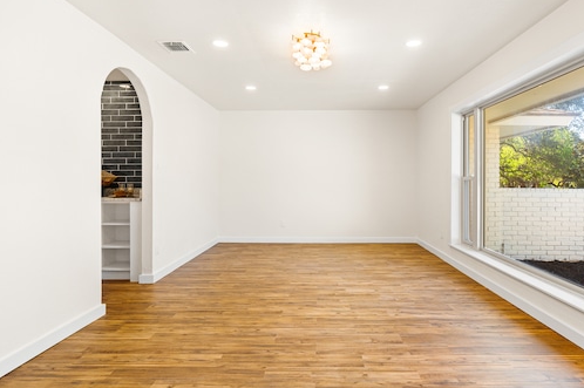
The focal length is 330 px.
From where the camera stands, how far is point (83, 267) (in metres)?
2.99

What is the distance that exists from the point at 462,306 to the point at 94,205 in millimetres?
3537

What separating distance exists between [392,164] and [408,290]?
336 centimetres

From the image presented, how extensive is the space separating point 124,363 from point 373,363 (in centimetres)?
165

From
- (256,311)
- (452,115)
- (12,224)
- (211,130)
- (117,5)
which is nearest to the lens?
(12,224)

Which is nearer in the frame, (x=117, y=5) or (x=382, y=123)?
(x=117, y=5)

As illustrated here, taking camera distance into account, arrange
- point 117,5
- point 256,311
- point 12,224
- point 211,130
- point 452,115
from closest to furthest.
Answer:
1. point 12,224
2. point 117,5
3. point 256,311
4. point 452,115
5. point 211,130

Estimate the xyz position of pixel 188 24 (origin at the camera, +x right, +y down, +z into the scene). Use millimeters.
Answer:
(-904, -1504, 2962)

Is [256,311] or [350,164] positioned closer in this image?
[256,311]

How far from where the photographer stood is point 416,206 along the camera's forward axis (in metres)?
6.46

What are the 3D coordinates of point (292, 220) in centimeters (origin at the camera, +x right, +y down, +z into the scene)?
(4, 53, 676)

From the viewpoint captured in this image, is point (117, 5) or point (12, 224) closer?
point (12, 224)

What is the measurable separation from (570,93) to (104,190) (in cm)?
542

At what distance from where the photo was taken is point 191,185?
5376 mm

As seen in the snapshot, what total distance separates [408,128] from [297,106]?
227 centimetres

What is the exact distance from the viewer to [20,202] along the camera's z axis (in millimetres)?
2347

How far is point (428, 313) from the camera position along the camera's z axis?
9.96 feet

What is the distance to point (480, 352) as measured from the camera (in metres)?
2.31

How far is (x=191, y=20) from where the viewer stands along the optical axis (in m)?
2.89

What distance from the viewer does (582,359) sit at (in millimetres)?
2162

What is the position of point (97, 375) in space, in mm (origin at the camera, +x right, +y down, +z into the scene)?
(-1195, 1125, 2234)

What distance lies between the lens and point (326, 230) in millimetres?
6707

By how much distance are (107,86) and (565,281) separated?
18.9 feet
